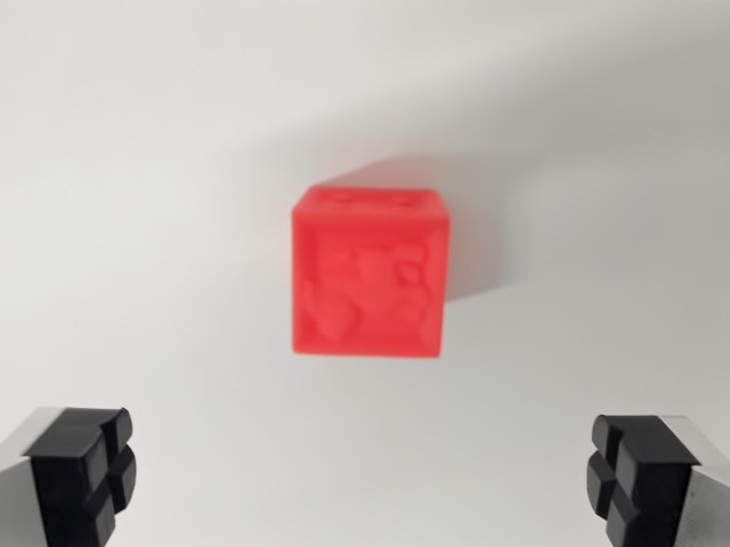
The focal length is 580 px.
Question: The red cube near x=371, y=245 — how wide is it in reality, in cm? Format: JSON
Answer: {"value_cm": 5.2}

